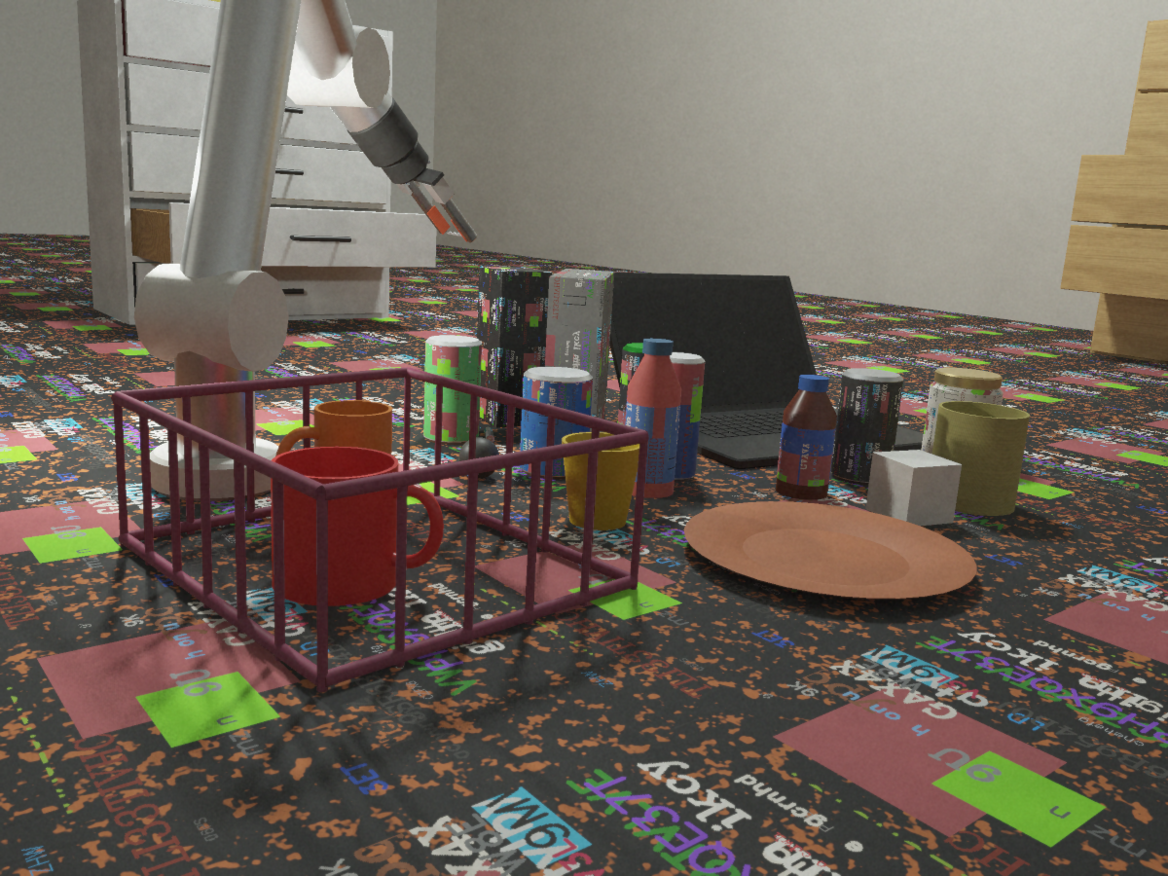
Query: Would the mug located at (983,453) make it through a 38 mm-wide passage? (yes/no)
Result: No
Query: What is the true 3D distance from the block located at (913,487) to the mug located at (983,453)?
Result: 105 mm
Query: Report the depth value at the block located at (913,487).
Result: 957 mm
